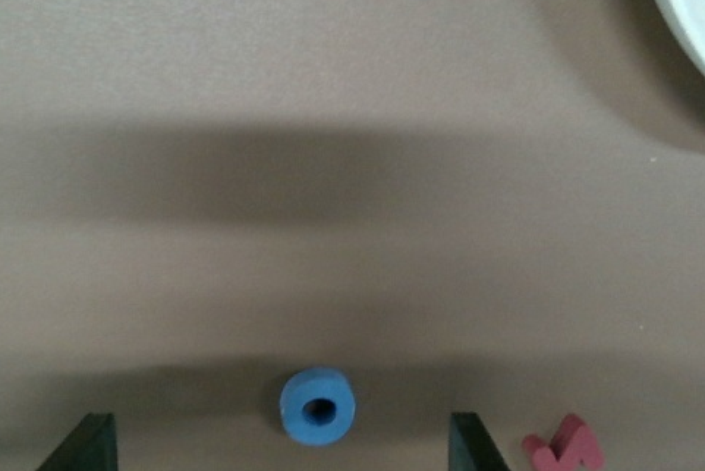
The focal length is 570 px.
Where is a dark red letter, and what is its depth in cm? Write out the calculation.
Position in the image: (563, 451)
Edge pixels: (531, 466), (595, 436)
Apparent span = sqrt((595 - 531)**2 + (466 - 436)**2) = 71 px
Real span ~ 2.7 cm
Distance = focal length * real span / apparent span = 570 * 2.7 / 71 = 21.7 cm
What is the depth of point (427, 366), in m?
0.197
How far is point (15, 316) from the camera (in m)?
0.171
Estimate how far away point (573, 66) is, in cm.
18.0
